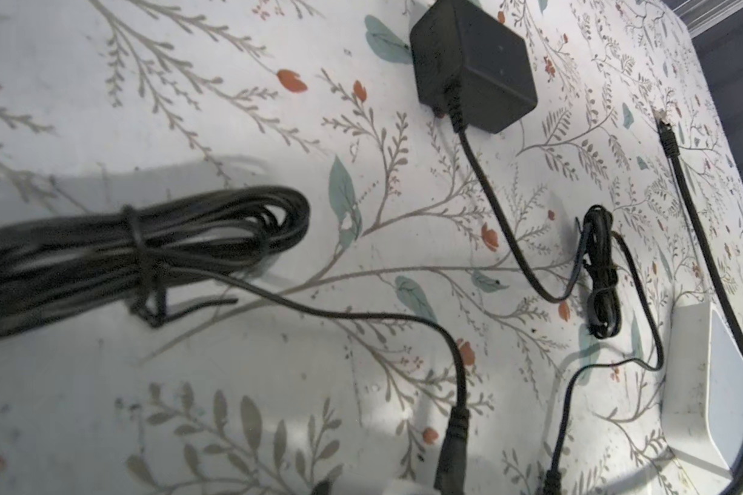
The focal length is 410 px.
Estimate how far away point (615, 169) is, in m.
0.288
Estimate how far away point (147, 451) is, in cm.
8.4
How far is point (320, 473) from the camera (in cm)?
10.5
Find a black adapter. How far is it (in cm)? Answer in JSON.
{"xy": [473, 71], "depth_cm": 15.4}
